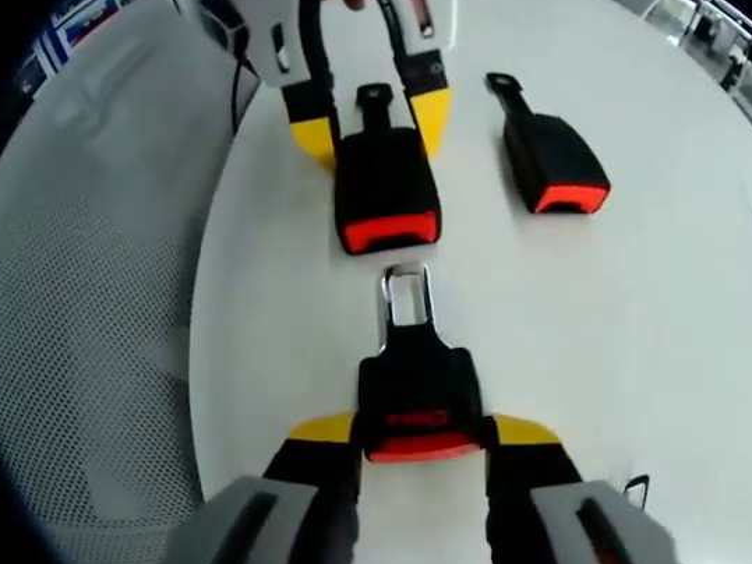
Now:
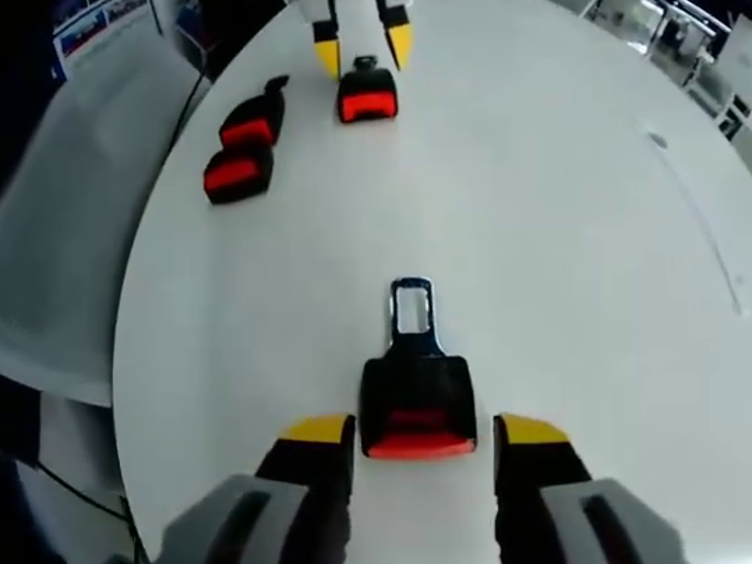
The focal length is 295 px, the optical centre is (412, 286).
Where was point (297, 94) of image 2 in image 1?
hidden
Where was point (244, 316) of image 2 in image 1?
[447, 530]
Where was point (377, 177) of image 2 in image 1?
[592, 334]
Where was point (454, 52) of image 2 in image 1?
[591, 85]
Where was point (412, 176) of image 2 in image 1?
[624, 331]
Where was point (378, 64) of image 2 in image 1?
[522, 94]
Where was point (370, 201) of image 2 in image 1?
[589, 375]
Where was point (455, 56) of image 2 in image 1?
[597, 94]
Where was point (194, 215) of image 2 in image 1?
[307, 366]
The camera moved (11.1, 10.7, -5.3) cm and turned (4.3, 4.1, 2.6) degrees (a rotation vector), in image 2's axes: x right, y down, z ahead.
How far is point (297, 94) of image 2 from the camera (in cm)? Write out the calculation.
Match in image 1: hidden, so can't triangulate
Estimated depth: about 24.6 cm
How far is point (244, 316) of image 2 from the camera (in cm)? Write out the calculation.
Match in image 1: (447, 530)
Lens distortion: too large to triangulate
Estimated depth: about 15.0 cm
